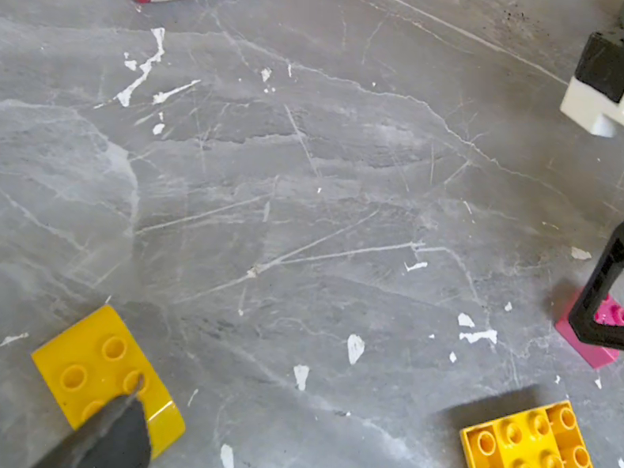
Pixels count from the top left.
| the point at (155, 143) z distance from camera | 12.1 inches |
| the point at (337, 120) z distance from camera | 13.4 inches |
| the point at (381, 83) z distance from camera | 14.2 inches |
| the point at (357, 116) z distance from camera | 13.6 inches |
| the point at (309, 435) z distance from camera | 10.4 inches |
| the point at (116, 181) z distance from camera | 11.6 inches |
